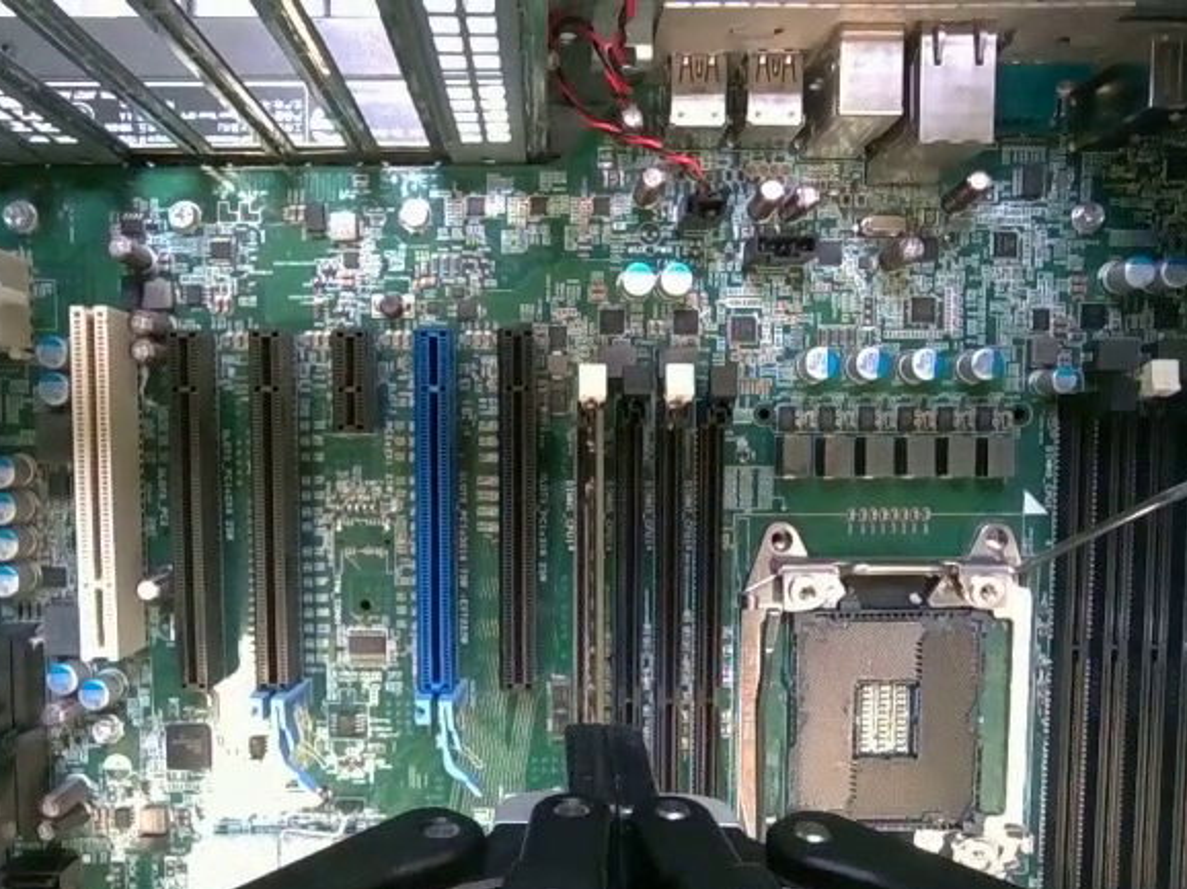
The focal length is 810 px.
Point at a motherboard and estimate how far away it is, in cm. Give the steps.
Position in the image: (483, 460)
Endpoints: (32, 540), (1059, 474)
Span in the image = √((1059 - 32)² + (540 - 474)²) = 1029 px
Actual span ≈ 26.5 cm
Depth = focal length · actual span / span in the image = 810 · 26.5 / 1029 = 20.9 cm
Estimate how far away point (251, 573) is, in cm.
20.7
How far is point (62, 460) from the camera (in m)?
0.204
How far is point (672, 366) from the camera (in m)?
0.188
